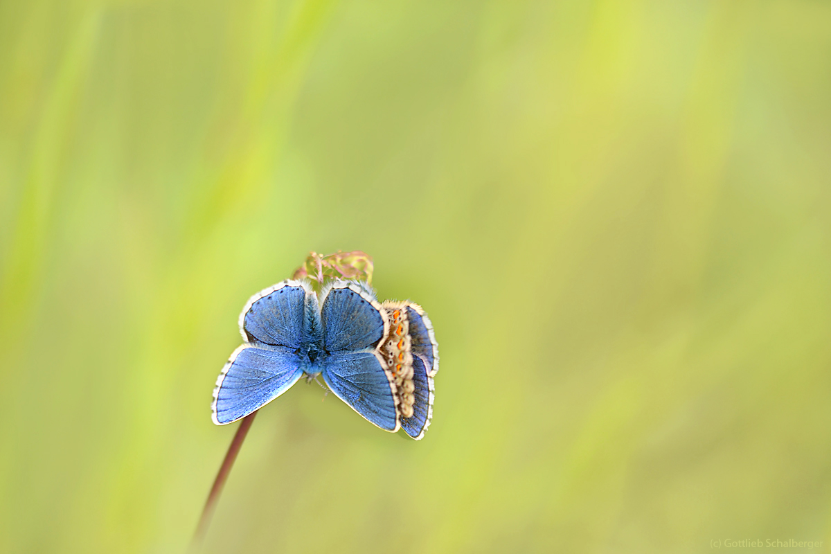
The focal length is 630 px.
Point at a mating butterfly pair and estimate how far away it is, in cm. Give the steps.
Location: (335, 353)
Endpoints: (235, 350), (438, 361)
Size in pixels = sqrt((438 - 235)^2 + (361 - 350)^2) = 203 px
Physical size: about 3.3 cm
Distance = focal length * physical size / size in pixels = 630 * 3.3 / 203 = 10.2 cm
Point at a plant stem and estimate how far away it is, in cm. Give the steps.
Location: (221, 477)
Endpoints: (194, 543), (255, 410)
Size in pixels = sqrt((255 - 194)^2 + (543 - 410)^2) = 146 px
Physical size: about 2.6 cm
Distance = focal length * physical size / size in pixels = 630 * 2.6 / 146 = 11.2 cm
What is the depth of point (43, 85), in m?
0.106
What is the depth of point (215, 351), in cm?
11.7
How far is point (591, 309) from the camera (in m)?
0.128
